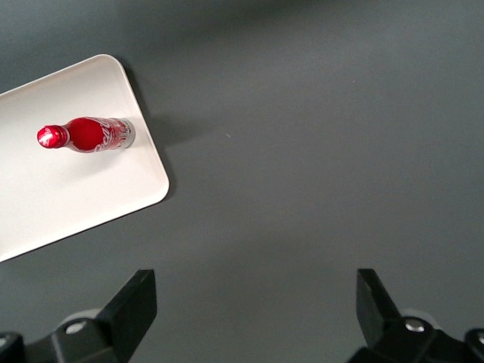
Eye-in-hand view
**Question:** What left/right and up/down correction puts the bottle dead ahead of the jaws in inches?
**Answer:** 9.3 inches to the left, then 1.8 inches up

**Question:** How far ahead of the fingertips is the bottle, measured along the gripper's pointing direction in inches?
**Answer:** About 11.5 inches

